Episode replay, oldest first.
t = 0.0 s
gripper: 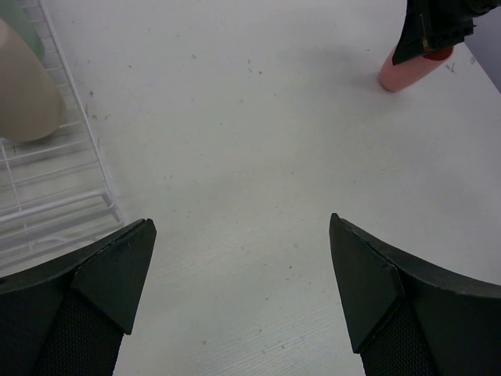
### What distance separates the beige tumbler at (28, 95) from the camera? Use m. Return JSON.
{"result_m": 0.275}

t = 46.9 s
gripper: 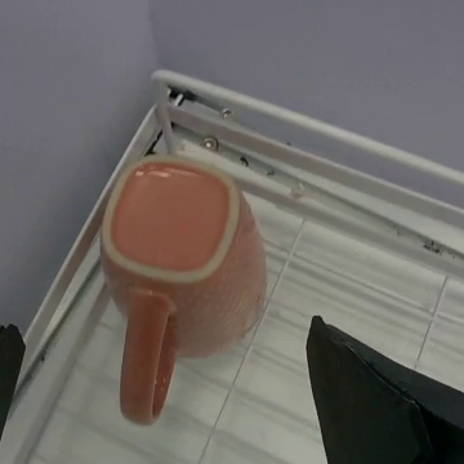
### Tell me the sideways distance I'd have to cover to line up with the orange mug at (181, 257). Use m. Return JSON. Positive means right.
{"right_m": 0.007}

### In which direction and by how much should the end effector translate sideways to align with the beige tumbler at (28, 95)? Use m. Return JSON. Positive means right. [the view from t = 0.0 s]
{"right_m": -0.197}

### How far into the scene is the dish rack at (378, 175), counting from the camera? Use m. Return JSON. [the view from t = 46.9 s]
{"result_m": 0.333}

